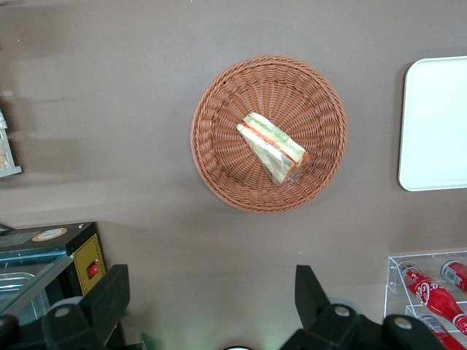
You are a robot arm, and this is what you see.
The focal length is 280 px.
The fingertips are forty-four centimetres off the work surface.
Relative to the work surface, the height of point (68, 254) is twelve centimetres.
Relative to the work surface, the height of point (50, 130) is zero centimetres.
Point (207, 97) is six centimetres above the work surface.
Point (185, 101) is zero centimetres above the work surface.
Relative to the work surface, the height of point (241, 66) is five centimetres.
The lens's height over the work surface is fifty-nine centimetres.
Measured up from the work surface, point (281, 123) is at two centimetres.
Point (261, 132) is seven centimetres above the work surface.
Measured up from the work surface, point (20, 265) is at thirteen centimetres.
